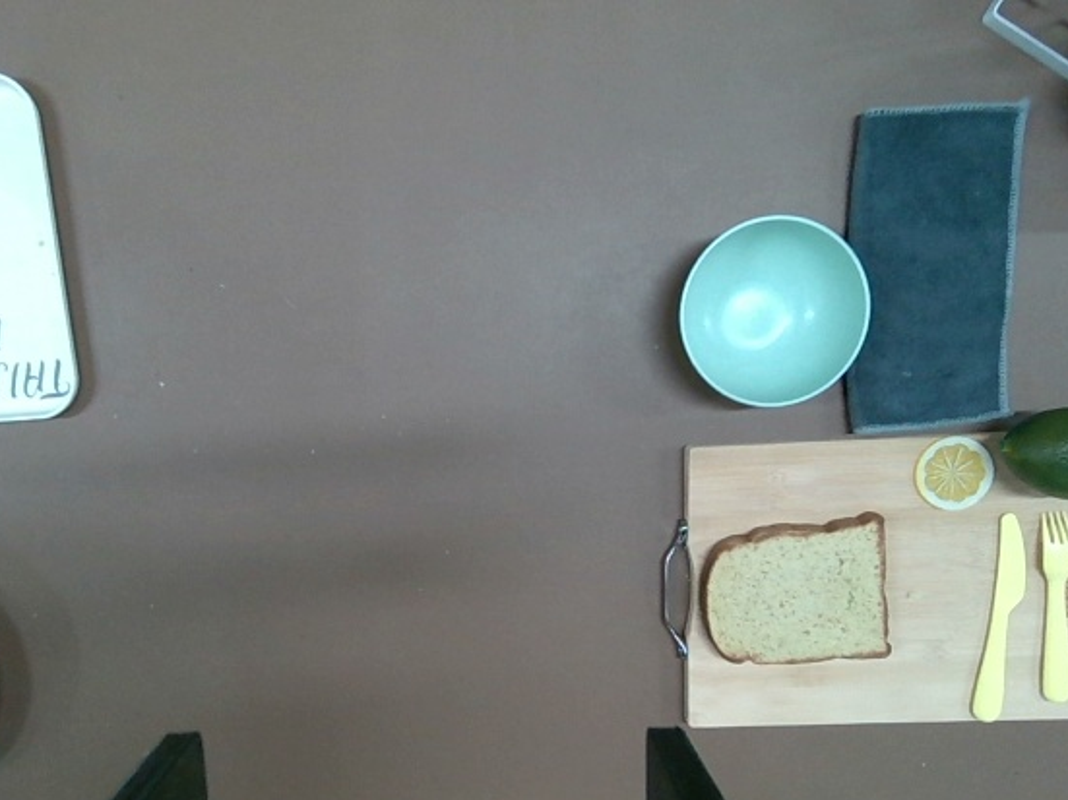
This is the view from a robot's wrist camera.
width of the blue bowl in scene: 0.132 m.
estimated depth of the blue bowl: 0.566 m.
